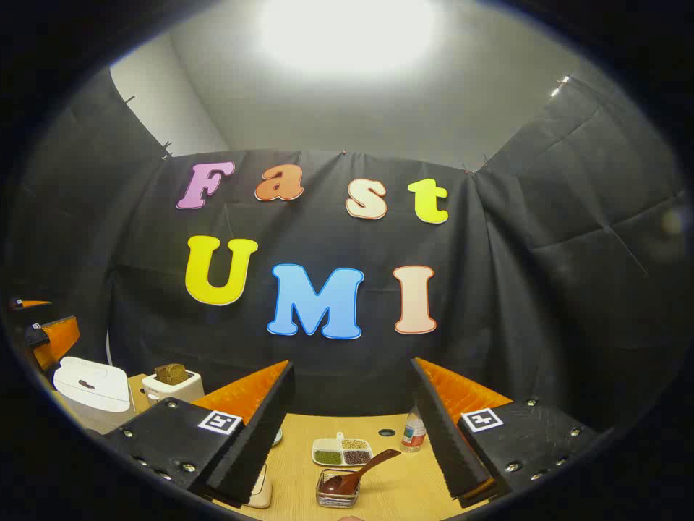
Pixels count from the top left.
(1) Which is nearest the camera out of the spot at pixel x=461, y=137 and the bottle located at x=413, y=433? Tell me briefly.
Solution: Pretty sure it's the bottle located at x=413, y=433.
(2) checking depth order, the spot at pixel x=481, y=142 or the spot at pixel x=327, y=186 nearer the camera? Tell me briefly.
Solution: The spot at pixel x=327, y=186 is closer to the camera.
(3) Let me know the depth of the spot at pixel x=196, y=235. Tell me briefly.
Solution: Looks like 0.853m.
